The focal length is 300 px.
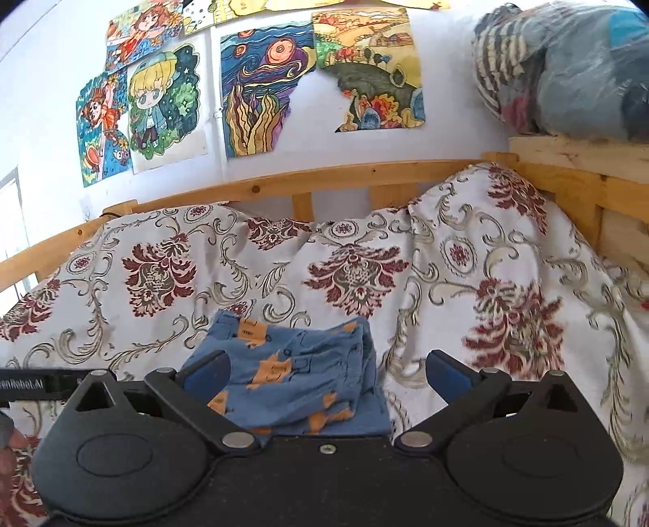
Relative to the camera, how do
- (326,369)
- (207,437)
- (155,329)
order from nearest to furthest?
(207,437)
(326,369)
(155,329)

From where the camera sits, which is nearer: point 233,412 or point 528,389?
point 528,389

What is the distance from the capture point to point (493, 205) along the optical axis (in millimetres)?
469

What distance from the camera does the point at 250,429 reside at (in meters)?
0.249

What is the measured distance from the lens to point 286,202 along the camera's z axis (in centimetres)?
72.2

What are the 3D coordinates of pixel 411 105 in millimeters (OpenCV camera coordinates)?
(216, -455, 675)

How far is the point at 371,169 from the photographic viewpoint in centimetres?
68.3

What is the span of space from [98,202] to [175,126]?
38.7cm

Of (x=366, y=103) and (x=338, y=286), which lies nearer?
(x=338, y=286)

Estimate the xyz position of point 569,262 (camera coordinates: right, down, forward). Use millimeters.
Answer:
(368, -26, 357)

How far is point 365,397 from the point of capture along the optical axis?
26.6 centimetres

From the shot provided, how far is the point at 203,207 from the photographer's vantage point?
627 millimetres

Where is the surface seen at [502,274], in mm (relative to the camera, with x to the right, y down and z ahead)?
(248, -8, 382)

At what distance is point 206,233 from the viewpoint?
57.6 centimetres

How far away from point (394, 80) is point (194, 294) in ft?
2.274

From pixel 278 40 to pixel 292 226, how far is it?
520 mm

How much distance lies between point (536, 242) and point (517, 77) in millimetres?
357

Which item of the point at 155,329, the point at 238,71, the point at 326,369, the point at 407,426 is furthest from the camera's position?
the point at 238,71

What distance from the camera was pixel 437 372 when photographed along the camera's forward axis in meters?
0.112

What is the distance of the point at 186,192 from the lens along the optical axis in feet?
2.324

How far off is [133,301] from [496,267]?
590 millimetres

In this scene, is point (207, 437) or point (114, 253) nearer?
point (207, 437)

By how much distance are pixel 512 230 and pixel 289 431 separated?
44.0 centimetres
